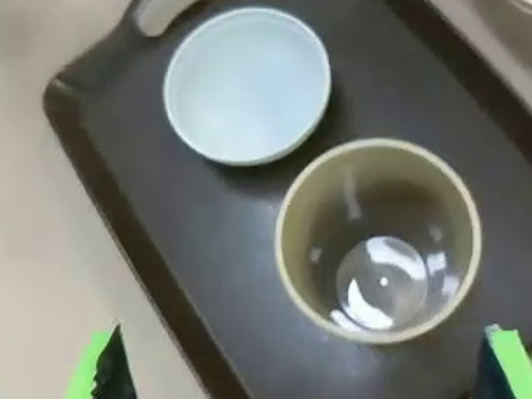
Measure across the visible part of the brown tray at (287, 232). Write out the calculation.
True size ≈ 28.8 cm
Opposite edges: (172, 331), (485, 64)
Size in the image = √((485 − 172)² + (331 − 64)²) = 411 px
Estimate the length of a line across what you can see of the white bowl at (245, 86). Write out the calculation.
True size ≈ 11.3 cm
Opposite edges: (212, 157), (284, 12)
Size in the image = √((284 − 212)² + (157 − 12)²) = 162 px
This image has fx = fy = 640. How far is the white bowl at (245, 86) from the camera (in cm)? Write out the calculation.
Depth = focal length × true size / size in the image = 640 × 11.3 / 162 = 44.6 cm
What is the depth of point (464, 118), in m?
0.445
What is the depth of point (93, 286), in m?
0.454
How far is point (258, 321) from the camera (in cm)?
42.2
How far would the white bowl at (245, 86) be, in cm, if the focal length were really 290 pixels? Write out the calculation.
Depth = focal length × true size / size in the image = 290 × 11.3 / 162 = 20.2 cm
